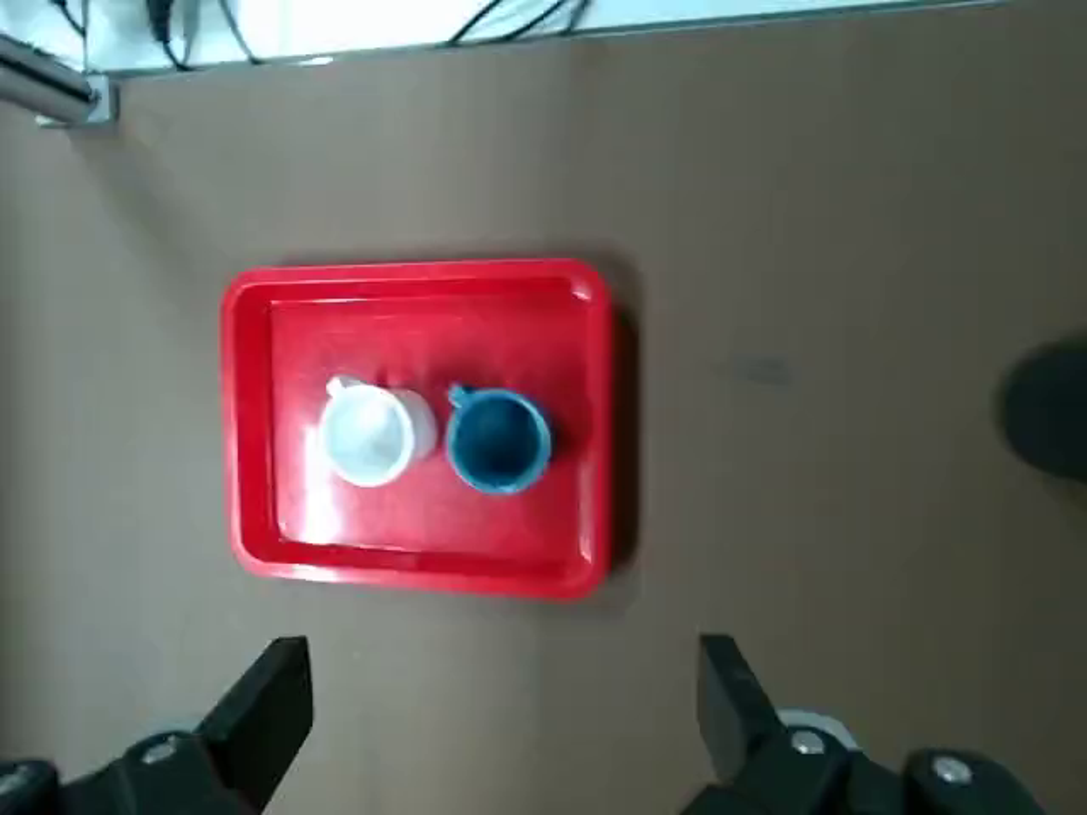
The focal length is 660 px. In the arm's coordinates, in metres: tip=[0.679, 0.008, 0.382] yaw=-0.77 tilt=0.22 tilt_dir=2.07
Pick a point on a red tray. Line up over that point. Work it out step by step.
Red tray: at (522, 326)
Going straight down, the gripper lands at: (635, 454)
Gap right in the picture ≈ -0.092 m
Gap up in the picture ≈ 0.103 m
Picture right, in the arm's axes = (cos(yaw), sin(yaw)) = (cos(-0.77), sin(-0.77)) = (0.718, -0.696)
Picture up, in the arm's axes = (-sin(yaw), cos(yaw)) = (0.696, 0.718)
Move = gap right × picture right + gap up × picture up = -0.092 × (0.718, -0.696) + 0.103 × (0.696, 0.718) = (0.006, 0.138) m
Goal = tip + move = (0.679, 0.008) + (0.006, 0.138) = (0.685, 0.146) m
Length of the move = √(0.006² + 0.138²) = 0.138 m
Lined up already (within 0.02 m)? 0.138 ≥ 0.02, so no
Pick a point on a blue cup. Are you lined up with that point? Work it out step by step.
Blue cup: at (496, 433)
Going straight down, the gripper lands at: (635, 454)
Gap right in the picture ≈ -0.111 m
Gap up in the picture ≈ 0.017 m
Picture right, in the arm's axes = (cos(yaw), sin(yaw)) = (cos(-0.77), sin(-0.77)) = (0.718, -0.696)
Picture up, in the arm's axes = (-sin(yaw), cos(yaw)) = (0.696, 0.718)
Move = gap right × picture right + gap up × picture up = -0.111 × (0.718, -0.696) + 0.017 × (0.696, 0.718) = (-0.068, 0.089) m
Goal = tip + move = (0.679, 0.008) + (-0.068, 0.089) = (0.611, 0.097) m
Length of the move = √((-0.068)² + 0.089²) = 0.112 m
Lined up (within 0.02 m)? 0.112 ≥ 0.02, so no
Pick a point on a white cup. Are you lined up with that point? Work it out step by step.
White cup: at (376, 432)
Going straight down, the gripper lands at: (635, 454)
Gap right in the picture ≈ -0.205 m
Gap up in the picture ≈ 0.019 m
Picture right, in the arm's axes = (cos(yaw), sin(yaw)) = (cos(-0.77), sin(-0.77)) = (0.718, -0.696)
Picture up, in the arm's axes = (-sin(yaw), cos(yaw)) = (0.696, 0.718)
Move = gap right × picture right + gap up × picture up = -0.205 × (0.718, -0.696) + 0.019 × (0.696, 0.718) = (-0.134, 0.156) m
Goal = tip + move = (0.679, 0.008) + (-0.134, 0.156) = (0.545, 0.164) m
Length of the move = √((-0.134)² + 0.156²) = 0.206 m
Lined up (within 0.02 m)? 0.206 ≥ 0.02, so no
